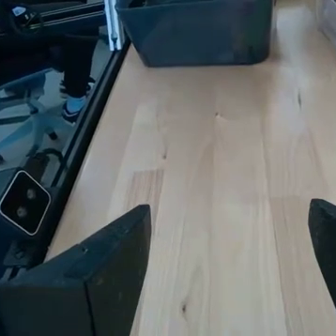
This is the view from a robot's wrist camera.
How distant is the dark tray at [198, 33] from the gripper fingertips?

The separation between the fingertips and the dark tray at [198, 33] measures 31.3cm.

